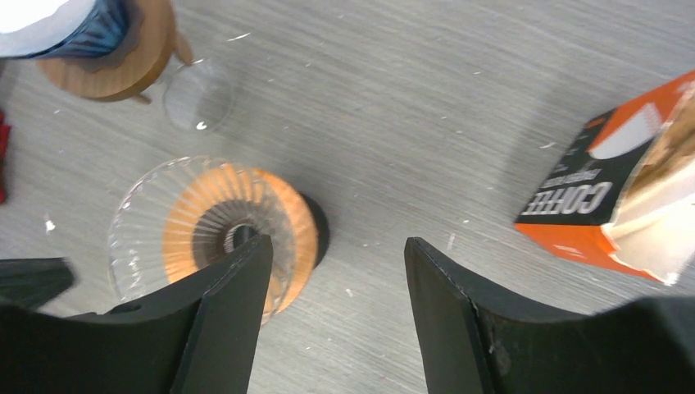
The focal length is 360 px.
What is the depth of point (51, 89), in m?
0.396
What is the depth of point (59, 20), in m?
0.168
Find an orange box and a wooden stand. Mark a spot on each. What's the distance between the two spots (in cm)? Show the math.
Orange box: at (606, 213), depth ≈ 22.4 cm
Wooden stand: at (111, 84), depth ≈ 23.6 cm
Gap across the image ≈ 33.5 cm
Depth gap = 23.6 − 22.4 = 1.2 cm
Straight-line distance = √(gap across the image² + depth gap²) = √(33.5² + 1.2²) = 33.5 cm
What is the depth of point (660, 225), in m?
0.229
